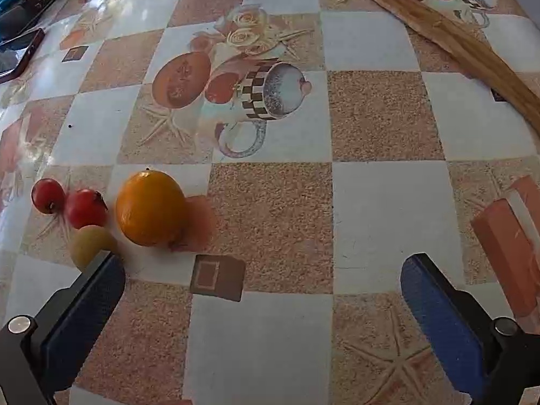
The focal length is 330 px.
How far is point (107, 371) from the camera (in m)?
0.126
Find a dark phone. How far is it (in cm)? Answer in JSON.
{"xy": [4, 63], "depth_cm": 28.7}
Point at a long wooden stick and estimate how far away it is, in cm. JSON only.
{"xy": [474, 56], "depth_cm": 17.4}
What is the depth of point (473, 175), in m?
0.148
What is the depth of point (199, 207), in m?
0.166
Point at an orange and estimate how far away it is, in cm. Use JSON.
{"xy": [150, 202], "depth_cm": 13.9}
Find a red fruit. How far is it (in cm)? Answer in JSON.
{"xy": [48, 197], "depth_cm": 16.6}
